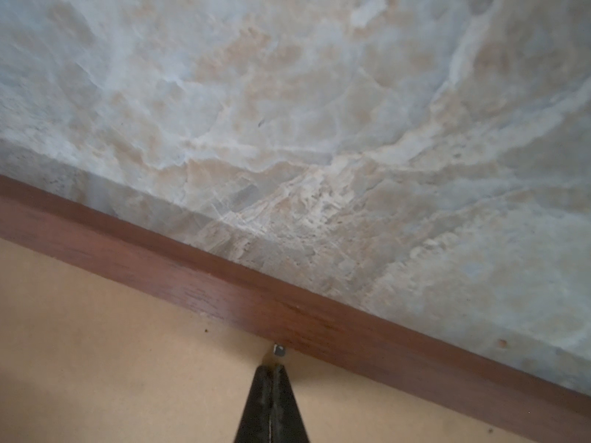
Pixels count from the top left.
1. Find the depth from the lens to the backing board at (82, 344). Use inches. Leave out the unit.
3.7
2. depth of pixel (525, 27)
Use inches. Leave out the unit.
3.2
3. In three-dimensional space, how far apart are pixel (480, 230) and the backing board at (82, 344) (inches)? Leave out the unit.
6.3
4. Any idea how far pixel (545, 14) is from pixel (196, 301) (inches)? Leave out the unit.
5.2
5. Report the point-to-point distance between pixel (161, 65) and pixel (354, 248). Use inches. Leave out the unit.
3.5
